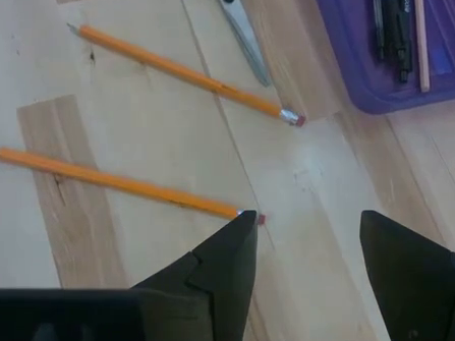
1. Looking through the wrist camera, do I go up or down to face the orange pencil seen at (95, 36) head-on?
up
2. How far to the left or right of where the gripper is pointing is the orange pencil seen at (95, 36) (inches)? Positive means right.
-5.7
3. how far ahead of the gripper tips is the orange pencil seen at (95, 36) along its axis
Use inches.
6.4
